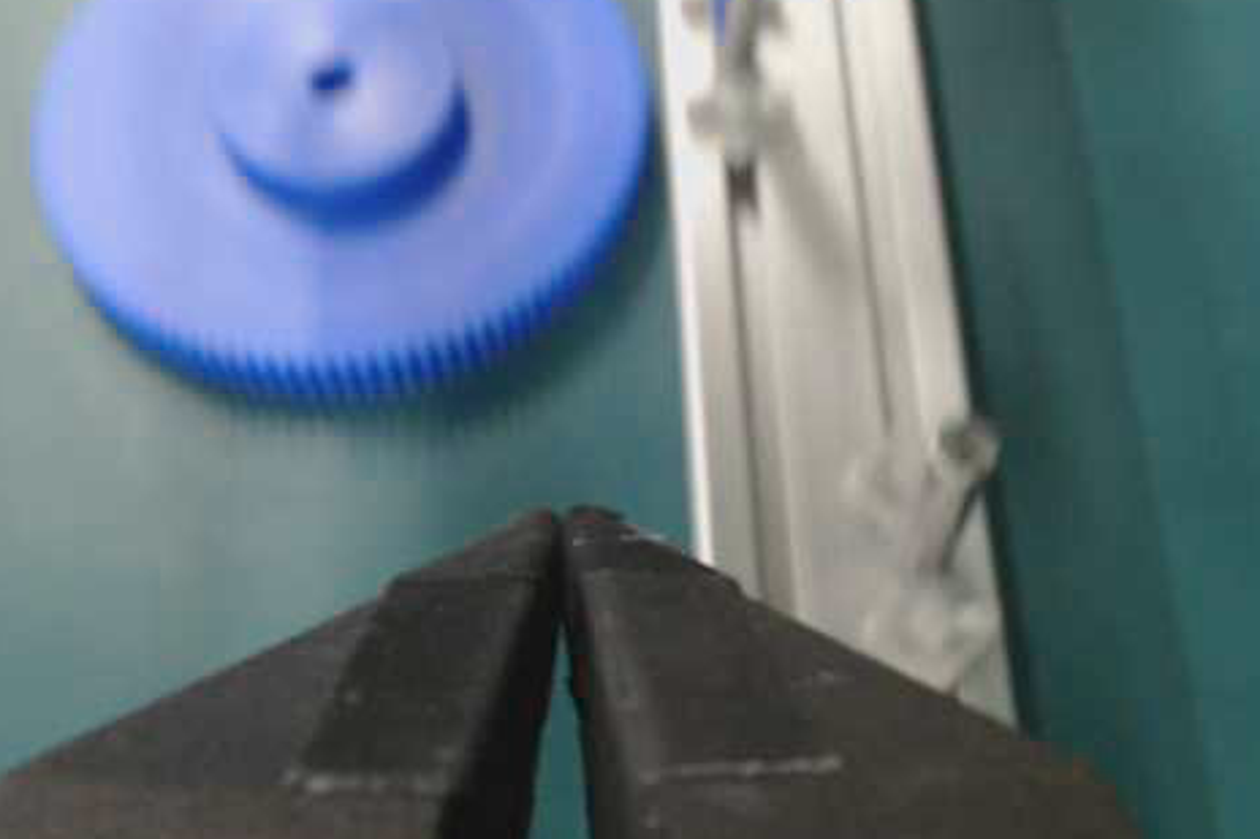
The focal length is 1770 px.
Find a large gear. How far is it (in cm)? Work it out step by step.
Pixel: (343, 115)
Edge pixels: (76, 271), (616, 1)
Span in pixels = sqrt((616 - 76)^2 + (271 - 1)^2) = 604 px
Physical span: about 14.9 cm
Distance = focal length * physical span / span in pixels = 1770 * 14.9 / 604 = 43.7 cm
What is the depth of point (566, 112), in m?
0.43
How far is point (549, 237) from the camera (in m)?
0.42
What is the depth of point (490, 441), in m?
0.40
